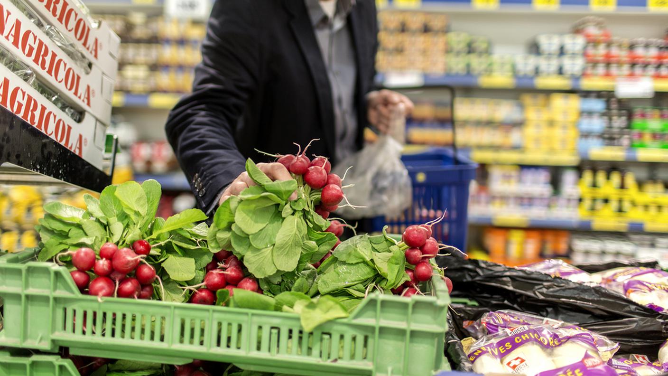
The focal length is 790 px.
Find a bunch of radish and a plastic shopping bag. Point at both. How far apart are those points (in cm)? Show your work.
Bunch of radish: pixel (114, 271), depth ≈ 115.5 cm
Plastic shopping bag: pixel (375, 181), depth ≈ 190.9 cm
Gap in the image plane ≈ 44.2 cm
Depth gap = 190.9 - 115.5 = 75.4 cm
Total distance = √(gap in the image plane² + depth gap²) = √(44.2² + 75.4²) = 87.4 cm
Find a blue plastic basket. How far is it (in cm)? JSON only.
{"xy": [436, 194], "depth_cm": 194.9}
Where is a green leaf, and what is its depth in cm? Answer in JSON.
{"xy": [289, 243], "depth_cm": 116.3}
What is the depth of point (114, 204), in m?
1.236
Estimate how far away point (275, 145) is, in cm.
180.3
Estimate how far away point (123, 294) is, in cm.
114.3
